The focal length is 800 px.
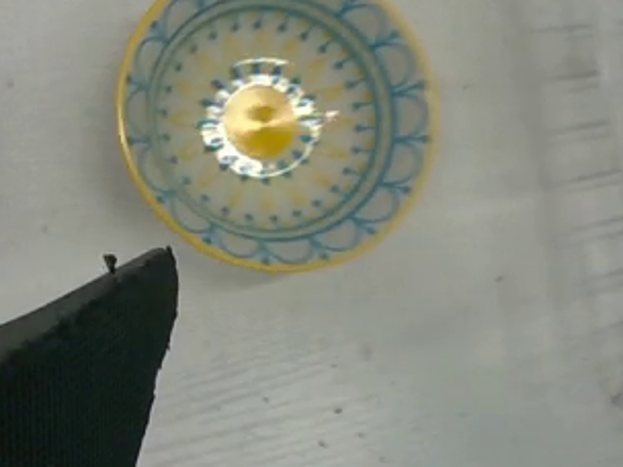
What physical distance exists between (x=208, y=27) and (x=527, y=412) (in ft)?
0.788

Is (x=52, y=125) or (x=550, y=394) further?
(x=550, y=394)

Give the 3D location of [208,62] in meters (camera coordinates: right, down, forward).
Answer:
(-0.043, -0.072, 0.343)

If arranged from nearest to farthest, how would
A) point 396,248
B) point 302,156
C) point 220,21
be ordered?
point 220,21 < point 302,156 < point 396,248

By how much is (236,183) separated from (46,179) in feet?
0.242

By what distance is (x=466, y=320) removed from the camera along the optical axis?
1.277 feet

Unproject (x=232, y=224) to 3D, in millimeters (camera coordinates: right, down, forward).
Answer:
(-31, -4, 340)

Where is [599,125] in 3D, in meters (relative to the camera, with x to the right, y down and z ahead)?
(0.155, -0.058, 0.413)

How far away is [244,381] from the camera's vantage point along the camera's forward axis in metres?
0.359

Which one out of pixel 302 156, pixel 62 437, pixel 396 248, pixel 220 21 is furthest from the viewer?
pixel 396 248

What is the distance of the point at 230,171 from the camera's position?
1.144 feet

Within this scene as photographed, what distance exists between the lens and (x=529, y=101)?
15.77 inches

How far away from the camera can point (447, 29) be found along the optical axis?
38.7 cm

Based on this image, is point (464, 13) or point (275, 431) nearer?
point (275, 431)

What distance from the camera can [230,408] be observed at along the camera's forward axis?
0.358m

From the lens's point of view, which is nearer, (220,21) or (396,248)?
(220,21)

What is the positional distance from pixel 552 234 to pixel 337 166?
13.0cm

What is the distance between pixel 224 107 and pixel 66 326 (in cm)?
23.9

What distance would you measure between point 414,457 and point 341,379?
53 millimetres

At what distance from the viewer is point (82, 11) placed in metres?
0.341

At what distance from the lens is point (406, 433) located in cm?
38.0

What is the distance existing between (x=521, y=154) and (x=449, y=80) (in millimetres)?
54

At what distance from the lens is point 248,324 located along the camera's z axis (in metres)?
0.360
